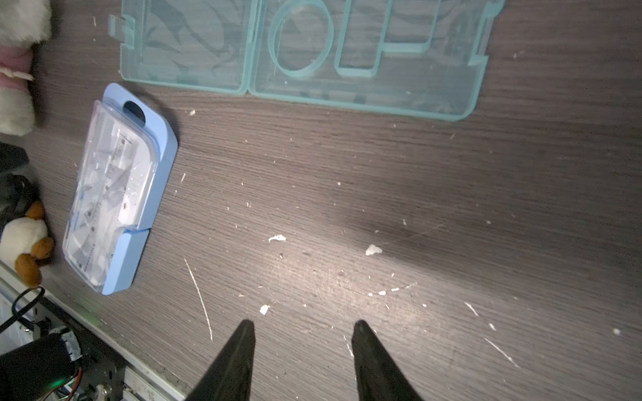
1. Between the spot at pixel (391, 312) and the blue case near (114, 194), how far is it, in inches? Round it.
10 inches
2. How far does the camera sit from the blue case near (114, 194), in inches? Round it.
9 inches
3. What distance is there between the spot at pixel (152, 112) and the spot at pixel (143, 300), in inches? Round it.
8 inches
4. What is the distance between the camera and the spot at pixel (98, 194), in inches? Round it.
9 inches
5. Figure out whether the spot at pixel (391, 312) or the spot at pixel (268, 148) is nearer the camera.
the spot at pixel (391, 312)
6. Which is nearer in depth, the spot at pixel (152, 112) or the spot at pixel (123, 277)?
the spot at pixel (152, 112)
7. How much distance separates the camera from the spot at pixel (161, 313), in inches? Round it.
10 inches
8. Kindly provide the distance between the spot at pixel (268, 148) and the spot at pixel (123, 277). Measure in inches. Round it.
8 inches
